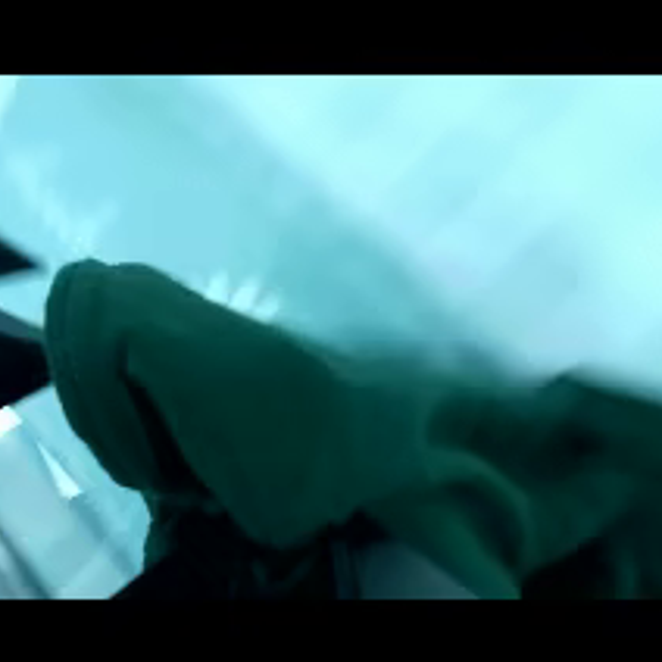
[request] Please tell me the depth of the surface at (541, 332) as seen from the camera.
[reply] 38.5 cm
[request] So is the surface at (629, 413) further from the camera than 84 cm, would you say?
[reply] no
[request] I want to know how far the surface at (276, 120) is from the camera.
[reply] 45.6 cm
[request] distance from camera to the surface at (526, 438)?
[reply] 35.0 cm
